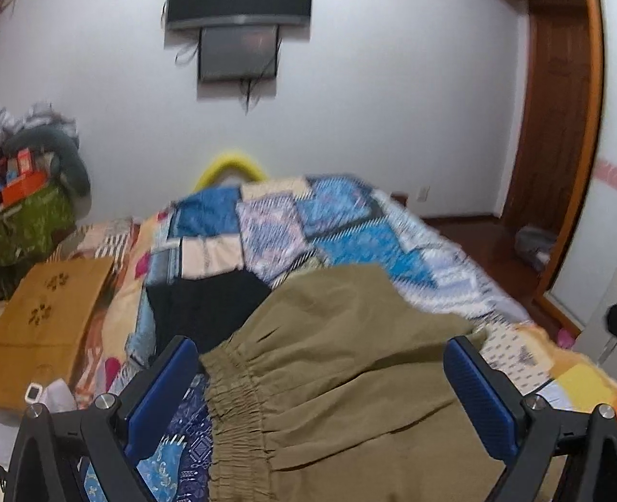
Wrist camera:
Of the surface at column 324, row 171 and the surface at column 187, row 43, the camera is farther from the surface at column 324, row 171.
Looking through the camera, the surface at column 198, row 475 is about 0.21 m away.
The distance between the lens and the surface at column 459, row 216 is 2.18 m.
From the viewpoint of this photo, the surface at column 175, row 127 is 1.36 m away.
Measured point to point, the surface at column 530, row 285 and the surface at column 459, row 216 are 0.89 m apart.
